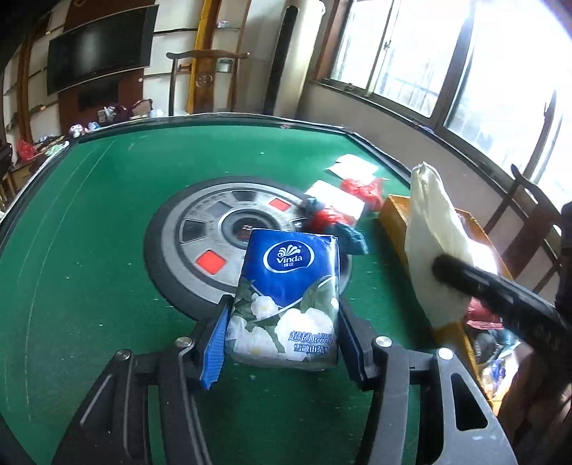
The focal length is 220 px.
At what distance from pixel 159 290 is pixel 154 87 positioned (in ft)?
8.013

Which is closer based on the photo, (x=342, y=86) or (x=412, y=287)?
(x=412, y=287)

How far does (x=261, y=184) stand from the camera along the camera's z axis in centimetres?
30.4

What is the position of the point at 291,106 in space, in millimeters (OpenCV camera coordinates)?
(68, -1260, 1746)

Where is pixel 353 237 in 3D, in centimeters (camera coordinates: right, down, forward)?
(6.8, -0.6, 20.9)

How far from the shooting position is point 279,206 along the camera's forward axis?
27.2cm

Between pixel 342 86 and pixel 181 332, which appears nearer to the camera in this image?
pixel 181 332

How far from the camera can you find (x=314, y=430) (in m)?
0.112

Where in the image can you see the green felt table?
(89,215)

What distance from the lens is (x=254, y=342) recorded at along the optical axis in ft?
0.314

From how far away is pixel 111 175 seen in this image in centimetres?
25.7

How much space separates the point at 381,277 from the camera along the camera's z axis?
8.85 inches

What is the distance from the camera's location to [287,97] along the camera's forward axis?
1.661 metres

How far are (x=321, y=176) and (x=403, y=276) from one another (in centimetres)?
21.3

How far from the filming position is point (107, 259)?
165 mm

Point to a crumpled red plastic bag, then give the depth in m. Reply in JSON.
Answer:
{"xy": [361, 190], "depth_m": 0.296}

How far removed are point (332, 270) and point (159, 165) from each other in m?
0.316

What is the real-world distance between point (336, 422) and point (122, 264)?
0.740 ft

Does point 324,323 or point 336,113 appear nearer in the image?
point 324,323
